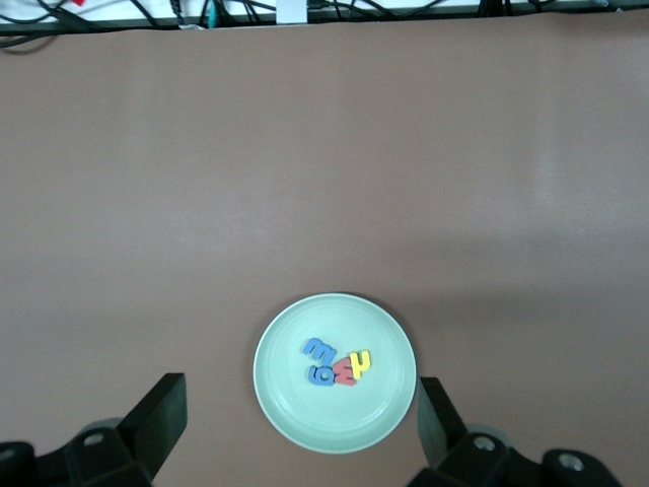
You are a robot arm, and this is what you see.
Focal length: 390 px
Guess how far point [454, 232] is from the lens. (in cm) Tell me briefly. Roughly 49.4 cm from the viewpoint.
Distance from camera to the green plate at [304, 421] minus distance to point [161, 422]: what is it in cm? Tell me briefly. 37.2 cm more distance.
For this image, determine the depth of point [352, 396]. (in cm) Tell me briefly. That's 49.9 cm.
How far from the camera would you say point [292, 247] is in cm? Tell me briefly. It's about 50.3 cm away.
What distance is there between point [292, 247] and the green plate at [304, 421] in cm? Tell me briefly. Straight line: 22.4 cm.
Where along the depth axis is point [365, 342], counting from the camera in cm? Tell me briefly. It's about 49.7 cm away.
